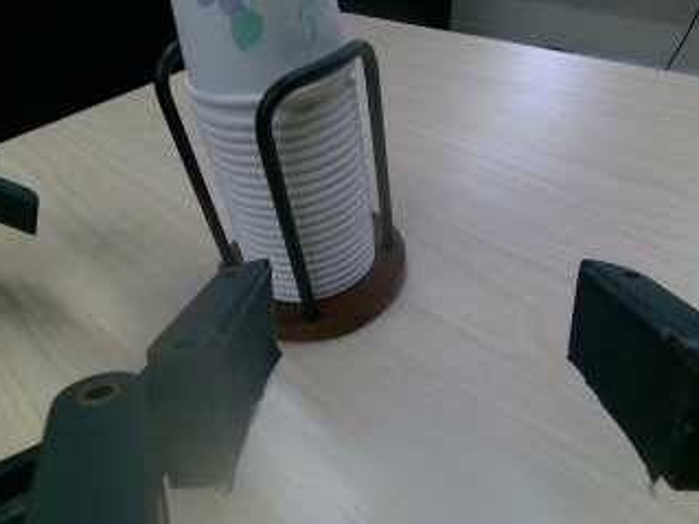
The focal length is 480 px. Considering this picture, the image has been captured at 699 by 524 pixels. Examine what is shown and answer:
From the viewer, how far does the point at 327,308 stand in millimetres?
243

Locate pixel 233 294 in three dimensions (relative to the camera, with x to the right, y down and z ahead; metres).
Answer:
(-0.021, 0.006, 0.087)

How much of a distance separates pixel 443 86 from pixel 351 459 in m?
0.37

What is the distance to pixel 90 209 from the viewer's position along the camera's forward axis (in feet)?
1.19

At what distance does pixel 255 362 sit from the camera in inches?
3.47

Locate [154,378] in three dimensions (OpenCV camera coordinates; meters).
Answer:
(-0.028, 0.017, 0.070)

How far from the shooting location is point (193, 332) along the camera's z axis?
0.07 m

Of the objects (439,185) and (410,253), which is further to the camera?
(439,185)

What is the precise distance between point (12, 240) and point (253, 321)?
338 millimetres

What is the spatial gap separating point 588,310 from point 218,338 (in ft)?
0.23

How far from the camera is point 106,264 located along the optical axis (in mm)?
312

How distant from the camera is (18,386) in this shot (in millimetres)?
247

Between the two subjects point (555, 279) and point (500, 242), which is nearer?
point (555, 279)

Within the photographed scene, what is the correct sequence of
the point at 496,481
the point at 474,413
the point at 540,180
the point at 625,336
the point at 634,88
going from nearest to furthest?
the point at 625,336, the point at 496,481, the point at 474,413, the point at 540,180, the point at 634,88

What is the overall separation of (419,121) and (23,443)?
1.127 feet

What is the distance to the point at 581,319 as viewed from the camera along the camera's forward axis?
0.312 ft

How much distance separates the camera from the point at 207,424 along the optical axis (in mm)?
72
